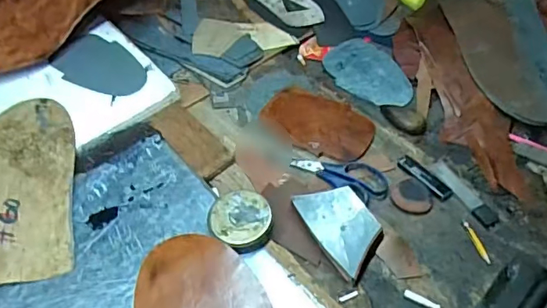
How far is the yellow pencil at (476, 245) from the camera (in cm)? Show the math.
Edges: (464, 220), (489, 264)
True span parallel to the image plane ≈ 6.3 cm
Span in pixels = √((489 - 464)² + (264 - 220)²) = 51 px
Focal length ≈ 490 px
Distance from the camera = focal length × true span / span in pixels = 490 × 6.3 / 51 = 60.5 cm
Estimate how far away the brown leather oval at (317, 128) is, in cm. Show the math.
Edges: (266, 103), (368, 148)
True span parallel to the image plane ≈ 16.9 cm
Span in pixels = √((368 - 266)² + (148 - 103)²) = 111 px
Distance from the camera = focal length × true span / span in pixels = 490 × 16.9 / 111 = 74.6 cm
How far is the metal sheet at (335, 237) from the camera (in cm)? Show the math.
Edges: (293, 196), (357, 278)
True span parallel to the image plane ≈ 12.9 cm
Span in pixels = √((357 - 293)² + (278 - 196)²) = 104 px
Distance from the camera = focal length × true span / span in pixels = 490 × 12.9 / 104 = 60.8 cm
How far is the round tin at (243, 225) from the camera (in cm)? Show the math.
Edges: (207, 220), (272, 220)
True span parallel to the image plane ≈ 8.0 cm
Span in pixels = 272 - 207 = 65 px
Distance from the camera = focal length × true span / span in pixels = 490 × 8.0 / 65 = 60.3 cm
